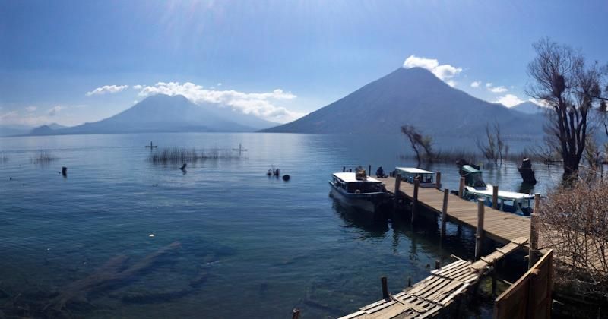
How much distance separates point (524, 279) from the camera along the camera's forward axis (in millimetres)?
6988

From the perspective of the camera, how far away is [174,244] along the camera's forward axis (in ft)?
80.6

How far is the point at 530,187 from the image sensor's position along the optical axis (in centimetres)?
4791

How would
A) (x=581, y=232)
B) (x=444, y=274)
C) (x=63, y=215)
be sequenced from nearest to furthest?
1. (x=581, y=232)
2. (x=444, y=274)
3. (x=63, y=215)

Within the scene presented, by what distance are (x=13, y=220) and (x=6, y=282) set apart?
1547 centimetres

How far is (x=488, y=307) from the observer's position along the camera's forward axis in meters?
15.5

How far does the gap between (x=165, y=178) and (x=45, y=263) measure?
119 ft

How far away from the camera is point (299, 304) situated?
1641 cm

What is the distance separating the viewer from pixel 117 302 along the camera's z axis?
16516 millimetres

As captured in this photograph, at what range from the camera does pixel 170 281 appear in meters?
18.8

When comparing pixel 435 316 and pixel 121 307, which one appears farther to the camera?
pixel 121 307

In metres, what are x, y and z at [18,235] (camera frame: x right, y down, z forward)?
(-19.97, 5.29, 26.69)

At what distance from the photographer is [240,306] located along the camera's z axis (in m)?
16.4

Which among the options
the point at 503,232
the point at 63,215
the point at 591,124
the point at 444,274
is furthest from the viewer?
the point at 591,124

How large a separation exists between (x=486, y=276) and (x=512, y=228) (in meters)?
4.41

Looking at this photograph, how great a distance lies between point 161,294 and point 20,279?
760 centimetres

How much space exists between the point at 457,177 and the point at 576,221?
46.3 metres

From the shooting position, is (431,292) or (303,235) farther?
(303,235)

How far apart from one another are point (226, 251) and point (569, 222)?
1761 centimetres

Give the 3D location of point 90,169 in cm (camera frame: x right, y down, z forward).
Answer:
(-3700, 178, 6619)

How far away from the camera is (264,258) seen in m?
22.0

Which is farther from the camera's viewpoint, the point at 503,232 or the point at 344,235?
the point at 344,235

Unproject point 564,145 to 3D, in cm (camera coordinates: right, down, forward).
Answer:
(3131, -169, 4588)
